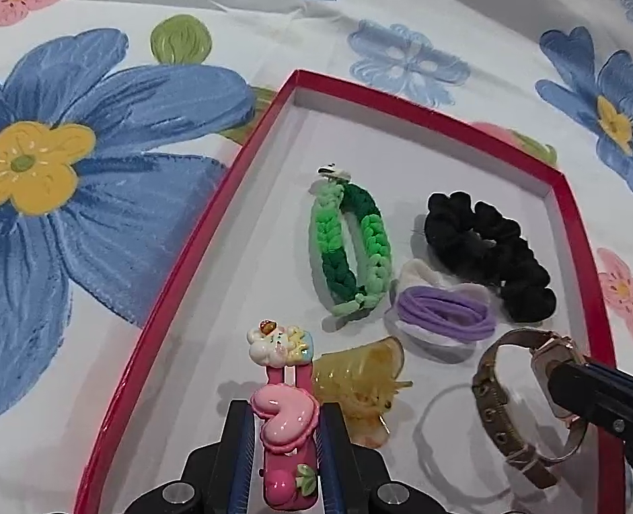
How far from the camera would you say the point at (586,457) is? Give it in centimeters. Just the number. 16.1
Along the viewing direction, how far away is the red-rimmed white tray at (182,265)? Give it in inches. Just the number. 6.1
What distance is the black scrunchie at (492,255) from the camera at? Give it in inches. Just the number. 8.3
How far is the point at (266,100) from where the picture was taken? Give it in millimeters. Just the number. 265
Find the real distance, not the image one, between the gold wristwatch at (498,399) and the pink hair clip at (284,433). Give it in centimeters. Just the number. 7.7
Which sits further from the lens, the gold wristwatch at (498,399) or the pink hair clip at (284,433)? gold wristwatch
